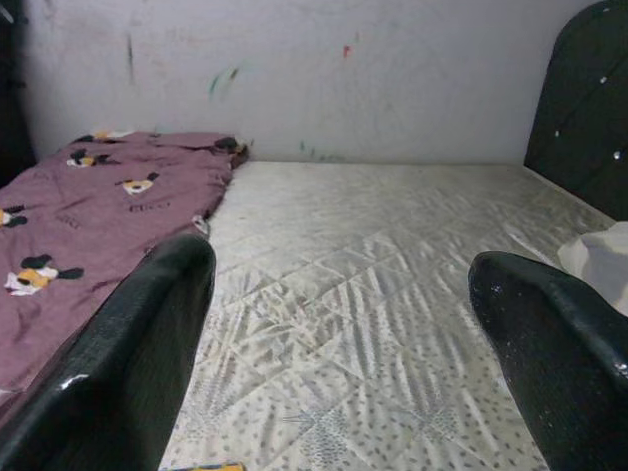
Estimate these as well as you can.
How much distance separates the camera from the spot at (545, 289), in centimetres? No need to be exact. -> 7 centimetres
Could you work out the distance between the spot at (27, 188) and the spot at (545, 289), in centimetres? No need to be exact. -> 136 centimetres
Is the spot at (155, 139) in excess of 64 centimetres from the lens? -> yes
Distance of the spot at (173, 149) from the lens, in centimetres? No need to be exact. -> 138 centimetres
